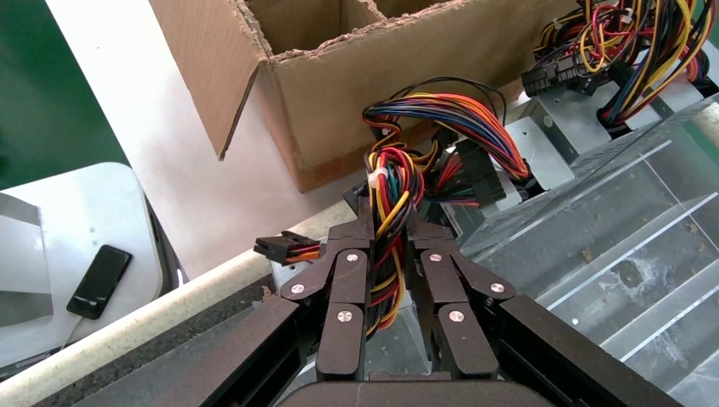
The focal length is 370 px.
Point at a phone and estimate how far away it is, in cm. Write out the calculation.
Location: (101, 279)
Endpoints: (84, 274), (114, 290)
Size in the image = sqrt((114 - 84)^2 + (290 - 274)^2) = 34 px
True size: about 8.5 cm
Depth = focal length * true size / size in the image = 370 * 8.5 / 34 = 92.5 cm
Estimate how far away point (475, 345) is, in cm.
8.1
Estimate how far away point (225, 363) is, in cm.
7.7
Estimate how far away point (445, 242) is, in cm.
12.7
